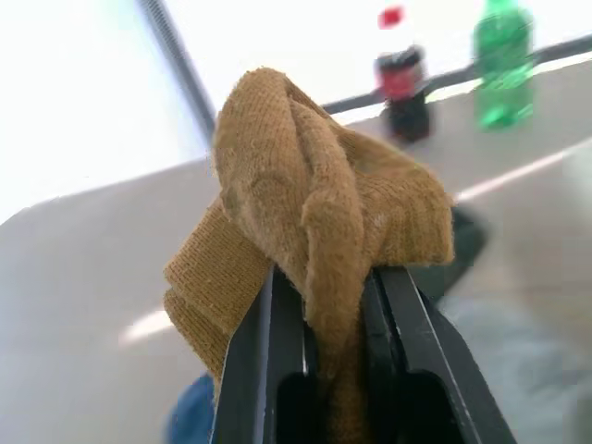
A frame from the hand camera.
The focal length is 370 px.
whats closer to the camera the spot at pixel 409,90 or the mustard sock at pixel 314,223
The mustard sock at pixel 314,223
Need depth of the spot at pixel 375,324 from the camera. In millimetres, please.
Approximately 61 mm
what is distance of the spot at pixel 394,289 to the camera
In millimetres, please.
Approximately 69 mm
